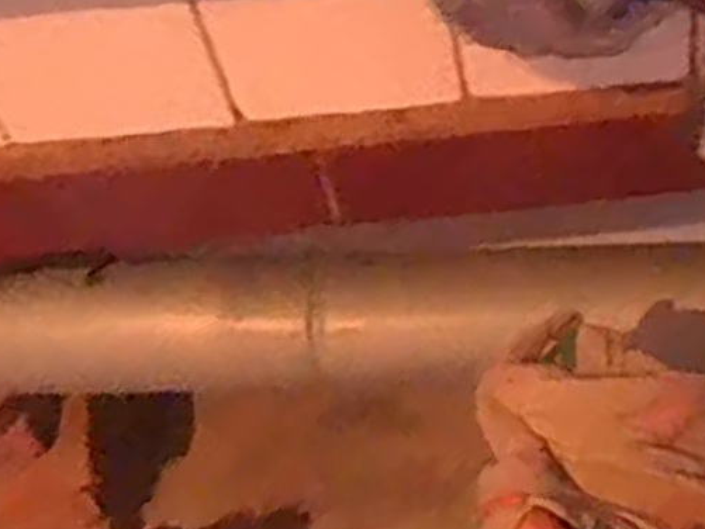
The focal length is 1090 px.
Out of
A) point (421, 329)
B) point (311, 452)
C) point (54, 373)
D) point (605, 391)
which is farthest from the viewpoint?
point (311, 452)

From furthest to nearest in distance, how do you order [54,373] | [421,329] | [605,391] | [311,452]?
1. [311,452]
2. [54,373]
3. [421,329]
4. [605,391]

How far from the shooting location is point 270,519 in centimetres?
100.8

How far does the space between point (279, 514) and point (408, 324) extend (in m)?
0.353

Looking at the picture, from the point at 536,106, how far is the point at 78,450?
64.5cm

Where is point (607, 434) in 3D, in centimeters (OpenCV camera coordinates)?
(9.9, 6.6, 41.6)

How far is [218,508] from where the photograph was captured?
101.4cm

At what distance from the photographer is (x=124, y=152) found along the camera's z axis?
575 mm

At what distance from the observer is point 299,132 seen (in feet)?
1.802

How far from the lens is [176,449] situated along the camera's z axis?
1.025 metres

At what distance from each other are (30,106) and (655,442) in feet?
1.069

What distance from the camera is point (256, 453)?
40.21 inches

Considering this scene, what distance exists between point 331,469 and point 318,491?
23 mm

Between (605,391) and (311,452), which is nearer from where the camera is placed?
(605,391)

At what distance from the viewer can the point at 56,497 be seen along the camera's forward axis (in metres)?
1.013

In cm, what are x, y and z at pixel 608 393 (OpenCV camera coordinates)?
(10.1, 5.1, 42.3)

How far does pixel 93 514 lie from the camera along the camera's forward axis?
1010 millimetres

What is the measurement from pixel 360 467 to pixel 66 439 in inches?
10.20

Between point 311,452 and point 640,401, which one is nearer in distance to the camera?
point 640,401

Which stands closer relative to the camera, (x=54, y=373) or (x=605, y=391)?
(x=605, y=391)

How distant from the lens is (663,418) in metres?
0.430

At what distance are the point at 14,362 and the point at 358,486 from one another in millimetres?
324

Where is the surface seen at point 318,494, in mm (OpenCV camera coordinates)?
(-30, 209, 1005)
